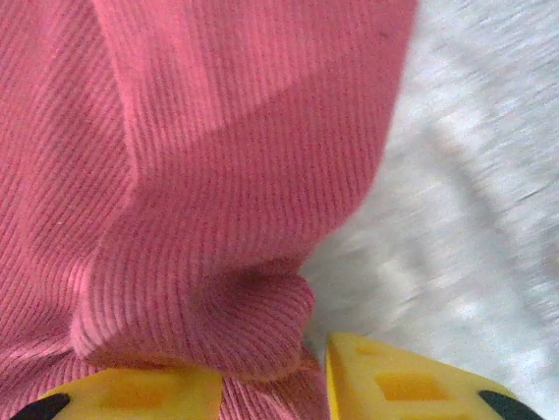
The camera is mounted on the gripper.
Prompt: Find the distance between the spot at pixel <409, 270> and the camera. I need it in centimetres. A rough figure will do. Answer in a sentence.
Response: The range from the camera to the spot at pixel <409, 270> is 10 centimetres.

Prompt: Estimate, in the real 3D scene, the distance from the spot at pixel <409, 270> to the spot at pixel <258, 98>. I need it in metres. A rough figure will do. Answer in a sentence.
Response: The actual distance between the spot at pixel <409, 270> and the spot at pixel <258, 98> is close to 0.06 metres.

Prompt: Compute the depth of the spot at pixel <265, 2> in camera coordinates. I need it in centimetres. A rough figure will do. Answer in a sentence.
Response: The spot at pixel <265, 2> is at a depth of 8 centimetres.

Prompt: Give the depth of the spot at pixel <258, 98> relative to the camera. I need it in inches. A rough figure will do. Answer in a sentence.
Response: The spot at pixel <258, 98> appears at a camera distance of 3 inches.

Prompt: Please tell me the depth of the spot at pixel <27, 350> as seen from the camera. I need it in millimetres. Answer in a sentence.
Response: In camera coordinates, the spot at pixel <27, 350> has a depth of 91 millimetres.

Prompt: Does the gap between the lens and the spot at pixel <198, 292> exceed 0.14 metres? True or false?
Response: false

